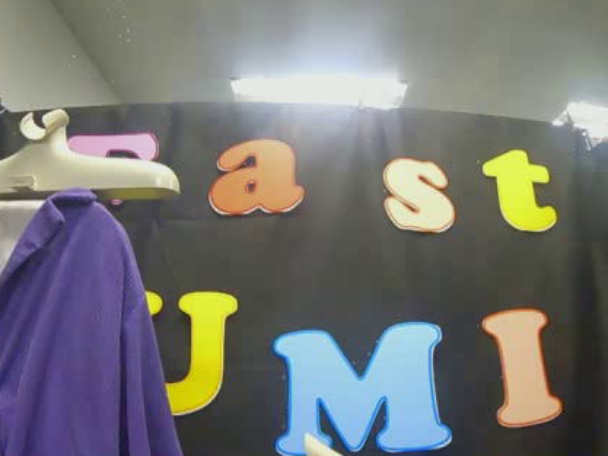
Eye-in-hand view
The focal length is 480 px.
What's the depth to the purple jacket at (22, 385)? 39.5 cm
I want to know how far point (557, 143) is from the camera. 118.3 cm
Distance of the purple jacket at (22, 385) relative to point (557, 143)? 134.0 cm
